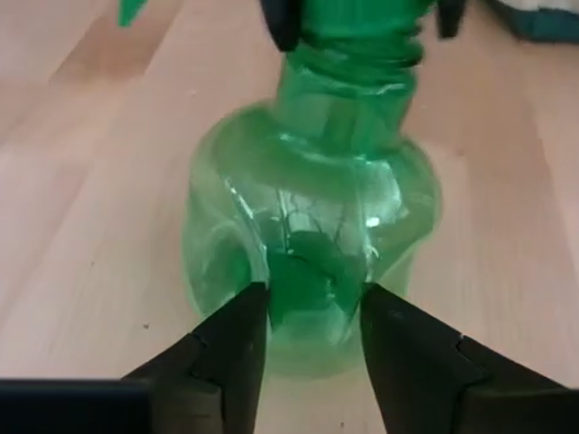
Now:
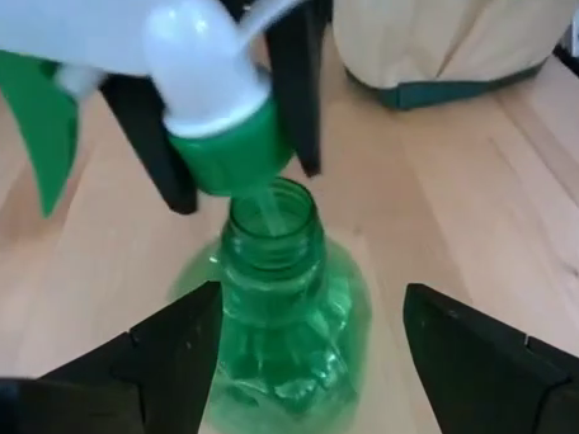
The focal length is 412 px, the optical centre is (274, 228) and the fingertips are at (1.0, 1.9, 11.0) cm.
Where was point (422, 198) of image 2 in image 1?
[535, 137]
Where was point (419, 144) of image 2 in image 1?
[546, 82]
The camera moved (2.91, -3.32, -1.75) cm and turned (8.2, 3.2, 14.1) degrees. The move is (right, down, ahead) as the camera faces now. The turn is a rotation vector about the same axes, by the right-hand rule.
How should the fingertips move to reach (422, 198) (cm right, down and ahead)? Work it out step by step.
Match in image 1: (535, 137)
Lens distortion: small
With the camera's turn undone = (535, 137) rotated by (-8.2, -3.2, -14.1) degrees = (476, 145)
Disparity in x = 476 - 422 = 54 px
Pixels from centre = 476 - 274 = 202 px
Depth = (focal length * move right - pixels from centre * move ahead) / disparity = (412 * 2.91 - 202 * (-1.75)) / 54 = (1198.92 - (-353.5)) / 54 = 1552.42 / 54 = 28.7 cm
Right of the camera = (x - centre x) * depth / focal length = (422 - 274) * 28.7 / 412 = 10.3 cm
Down from the camera = (y - centre y) * depth / focal length = (198 - 228) * 28.7 / 412 = -2.1 cm
From the fingertips = (right, down, depth) - fingertips = (10.3, -2.1, 28.7) - (1.0, 1.9, 11.0) = (9.3, -4.0, 17.7) cm
Between the fingers? no
